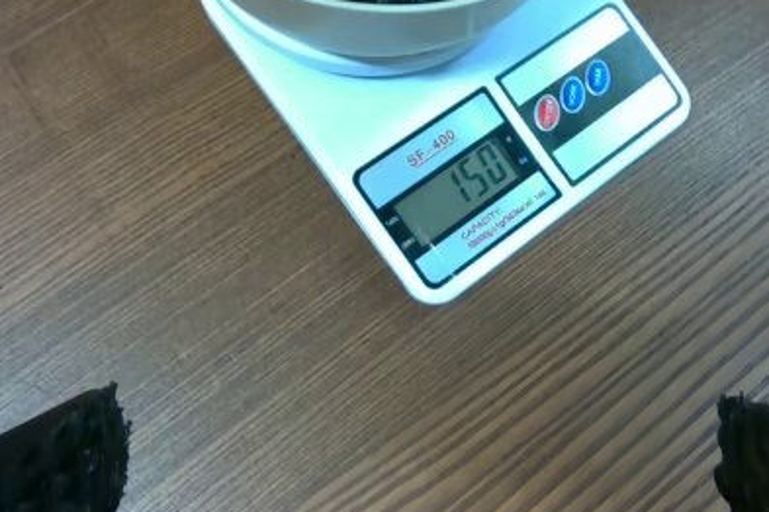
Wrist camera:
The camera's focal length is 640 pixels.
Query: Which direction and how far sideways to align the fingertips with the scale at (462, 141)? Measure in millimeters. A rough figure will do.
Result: 10 right
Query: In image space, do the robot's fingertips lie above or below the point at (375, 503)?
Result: Above
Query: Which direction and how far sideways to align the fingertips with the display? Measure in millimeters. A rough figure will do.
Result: 17 right
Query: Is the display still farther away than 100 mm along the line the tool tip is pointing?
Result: Yes
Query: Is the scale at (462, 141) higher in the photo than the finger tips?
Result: Yes
